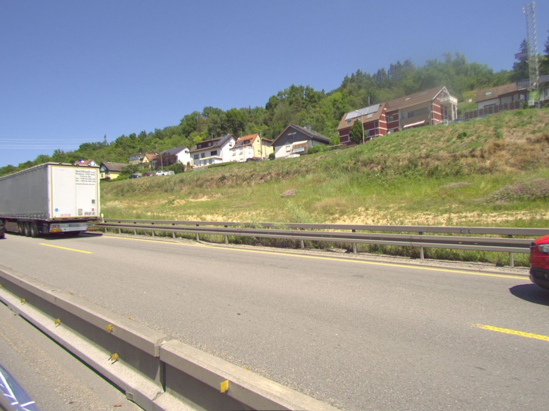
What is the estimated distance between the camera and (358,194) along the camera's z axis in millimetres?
28015

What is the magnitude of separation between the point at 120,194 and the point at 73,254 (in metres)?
72.9

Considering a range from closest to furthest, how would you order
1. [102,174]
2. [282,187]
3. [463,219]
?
[463,219] → [102,174] → [282,187]

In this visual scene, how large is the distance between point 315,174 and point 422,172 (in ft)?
64.5

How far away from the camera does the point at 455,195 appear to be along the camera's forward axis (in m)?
20.4

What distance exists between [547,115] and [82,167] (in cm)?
3561

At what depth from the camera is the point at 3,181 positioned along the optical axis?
23747 millimetres

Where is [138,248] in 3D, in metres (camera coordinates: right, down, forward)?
(-5.35, 1.66, 13.47)

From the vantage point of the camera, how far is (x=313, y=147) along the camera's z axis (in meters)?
77.5

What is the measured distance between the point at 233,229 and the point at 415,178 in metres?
17.9

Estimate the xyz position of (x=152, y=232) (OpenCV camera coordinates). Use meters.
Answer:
(-6.55, 1.39, 18.25)

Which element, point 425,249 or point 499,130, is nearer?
point 425,249

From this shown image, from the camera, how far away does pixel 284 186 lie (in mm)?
46143

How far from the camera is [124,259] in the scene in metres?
10.5

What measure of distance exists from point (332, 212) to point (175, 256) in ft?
44.6

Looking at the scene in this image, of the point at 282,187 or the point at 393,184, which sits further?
the point at 282,187

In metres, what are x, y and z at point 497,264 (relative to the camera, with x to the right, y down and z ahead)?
(5.15, 1.34, 7.97)

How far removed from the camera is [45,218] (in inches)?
703

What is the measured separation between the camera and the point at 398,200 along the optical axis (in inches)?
897

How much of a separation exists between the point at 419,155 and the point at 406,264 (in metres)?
24.7

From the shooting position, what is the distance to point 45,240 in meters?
18.1

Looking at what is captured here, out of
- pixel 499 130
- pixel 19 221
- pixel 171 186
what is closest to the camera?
pixel 19 221

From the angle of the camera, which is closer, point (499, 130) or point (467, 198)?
point (467, 198)
